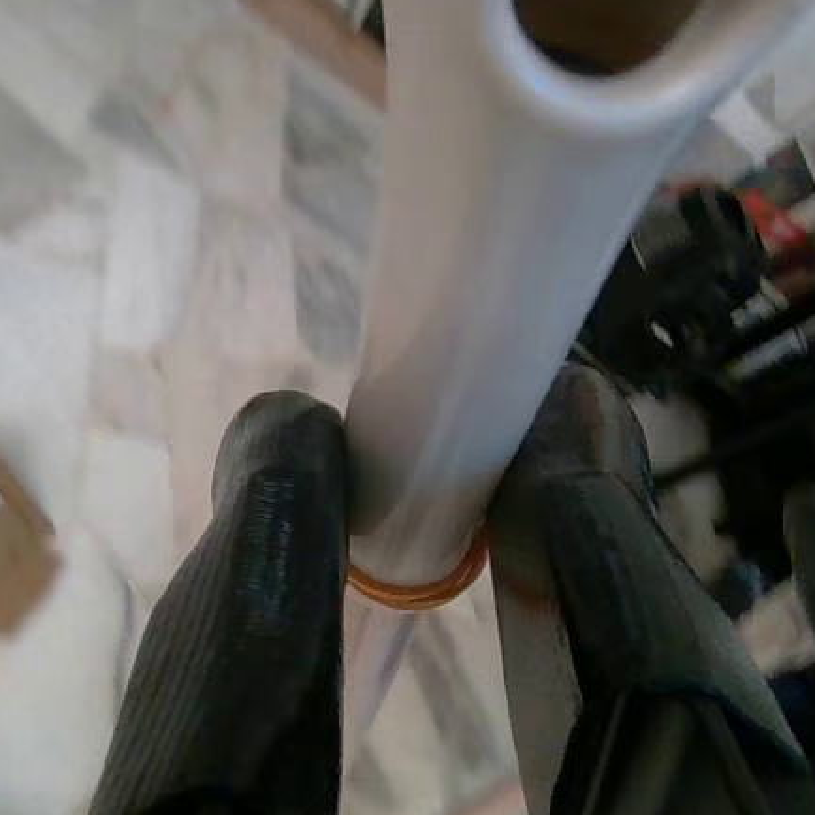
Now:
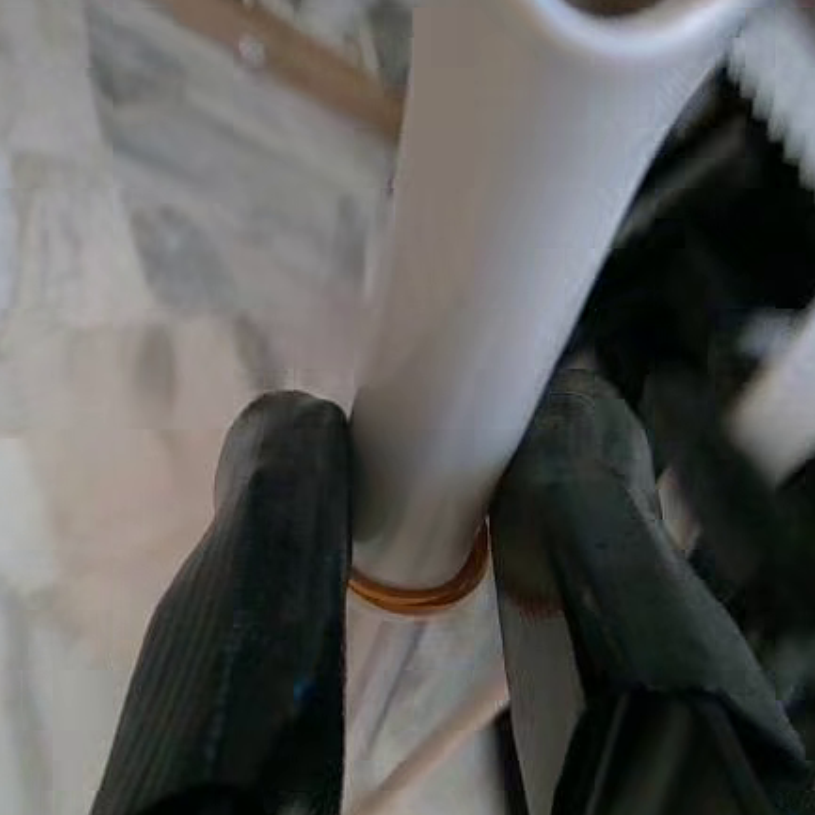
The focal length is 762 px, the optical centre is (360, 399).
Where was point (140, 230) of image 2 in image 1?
[301, 280]
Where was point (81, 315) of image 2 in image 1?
[236, 347]
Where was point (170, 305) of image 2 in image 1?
[315, 352]
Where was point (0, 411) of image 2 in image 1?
[152, 419]
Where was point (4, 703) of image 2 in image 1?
[105, 682]
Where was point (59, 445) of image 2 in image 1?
[195, 459]
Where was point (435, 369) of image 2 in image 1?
moved
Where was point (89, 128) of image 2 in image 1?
[273, 184]
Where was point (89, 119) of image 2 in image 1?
[274, 175]
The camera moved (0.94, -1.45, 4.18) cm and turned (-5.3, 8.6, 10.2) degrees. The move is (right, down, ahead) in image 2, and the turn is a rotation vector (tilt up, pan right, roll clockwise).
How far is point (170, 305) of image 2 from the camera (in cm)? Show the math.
Match in image 1: (315, 352)
Lens distortion: small
Without the rotation = (315, 352) rotated by (5.3, -8.6, -10.2) degrees = (184, 299)
Shift in x = 184 − 170 = 14 px
Pixels from centre = 184 − 360 = -176 px
Depth = (focal length × move right − pixels from centre × move ahead) ÷ shift = (762 × 0.94 − (-176) × 4.18) ÷ 14 = (716.28 − (-735.68)) ÷ 14 = 1451.96 ÷ 14 = 103.7 cm
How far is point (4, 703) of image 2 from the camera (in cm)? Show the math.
Match in image 1: (105, 682)
Lens distortion: small
Without the rotation = (105, 682) rotated by (5.3, -8.6, -10.2) degrees = (33, 670)
Shift in y = 670 − 703 = -33 px
Pixels from centre = 670 − 399 = 271 px
Depth = (focal length × move down − pixels from centre × move ahead) ÷ shift = (762 × (-1.45) − 271 × 4.18) ÷ (-33) = (-1104.9 − 1132.78) ÷ (-33) = -2237.68 ÷ (-33) = 67.8 cm
